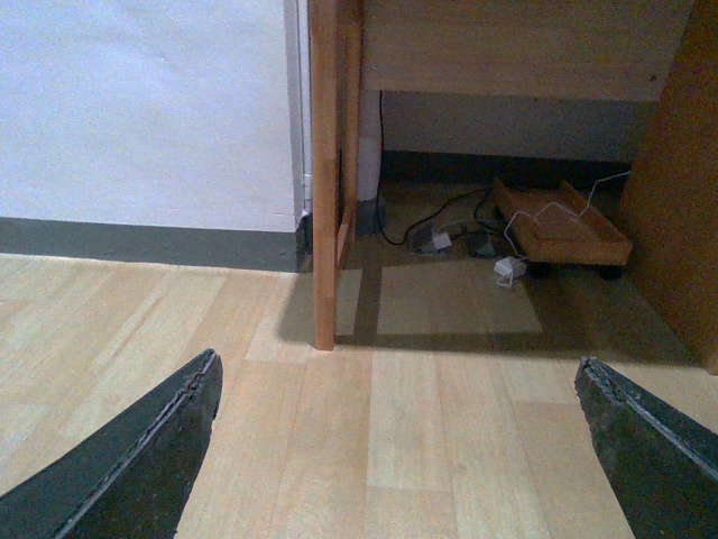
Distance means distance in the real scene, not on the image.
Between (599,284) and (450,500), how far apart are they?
2.450 ft

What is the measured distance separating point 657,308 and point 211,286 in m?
1.046

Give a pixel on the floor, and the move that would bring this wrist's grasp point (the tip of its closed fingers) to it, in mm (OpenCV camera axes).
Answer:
(449,439), offset (132, 232, 591)

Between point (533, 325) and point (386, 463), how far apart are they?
1.565 feet

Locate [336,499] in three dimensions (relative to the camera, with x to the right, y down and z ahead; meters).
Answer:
(-0.031, 0.302, 0.604)

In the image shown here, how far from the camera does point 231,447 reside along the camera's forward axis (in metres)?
0.675

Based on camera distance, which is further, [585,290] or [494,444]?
[585,290]

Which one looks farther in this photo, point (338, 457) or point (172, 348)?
point (172, 348)

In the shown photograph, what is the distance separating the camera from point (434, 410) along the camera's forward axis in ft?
2.440

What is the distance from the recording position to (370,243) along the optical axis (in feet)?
4.105

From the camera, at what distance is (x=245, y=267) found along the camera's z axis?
1.186 metres

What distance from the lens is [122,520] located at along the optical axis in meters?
0.067

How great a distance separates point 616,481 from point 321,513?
0.579 meters

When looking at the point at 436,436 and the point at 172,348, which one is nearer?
the point at 436,436

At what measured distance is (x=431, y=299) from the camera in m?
1.026

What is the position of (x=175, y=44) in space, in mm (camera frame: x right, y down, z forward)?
(-373, -472, 905)

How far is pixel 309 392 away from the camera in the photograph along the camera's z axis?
0.774 metres

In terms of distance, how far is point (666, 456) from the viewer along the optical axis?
0.245 ft
